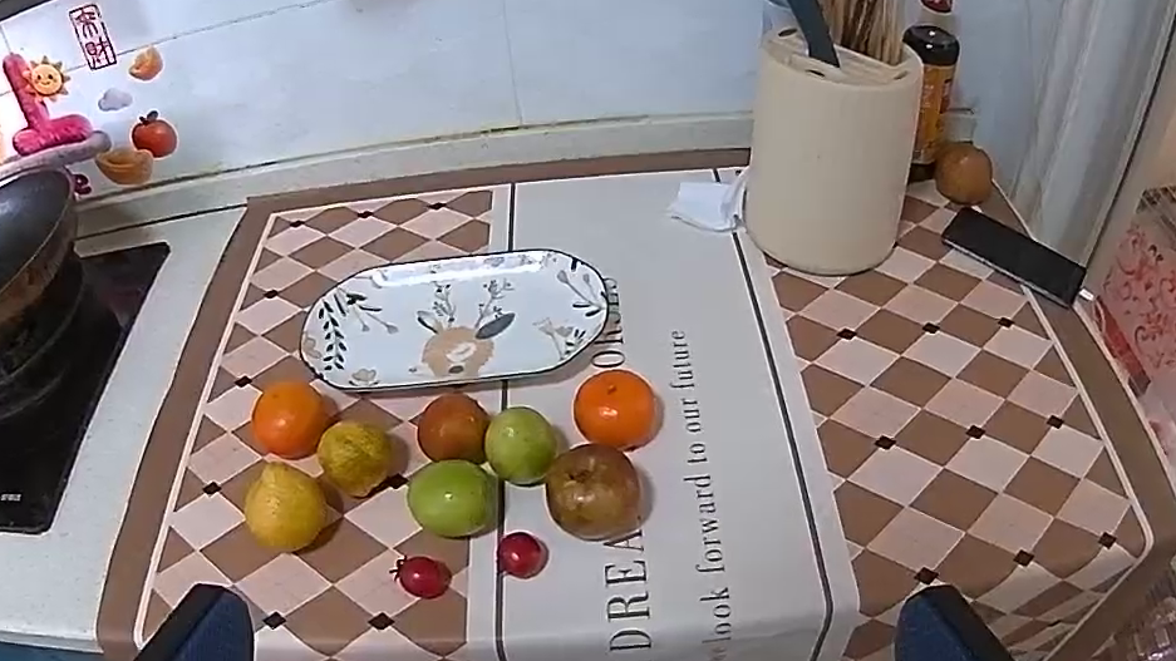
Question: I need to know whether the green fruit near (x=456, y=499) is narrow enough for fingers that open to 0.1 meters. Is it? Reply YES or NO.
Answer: YES

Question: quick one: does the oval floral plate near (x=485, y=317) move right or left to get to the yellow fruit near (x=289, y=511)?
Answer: left

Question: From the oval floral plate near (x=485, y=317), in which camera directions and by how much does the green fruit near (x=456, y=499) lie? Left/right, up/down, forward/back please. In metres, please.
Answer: 0.001 meters left, 0.136 meters down, 0.169 meters back

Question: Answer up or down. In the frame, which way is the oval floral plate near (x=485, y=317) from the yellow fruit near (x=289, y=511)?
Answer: up

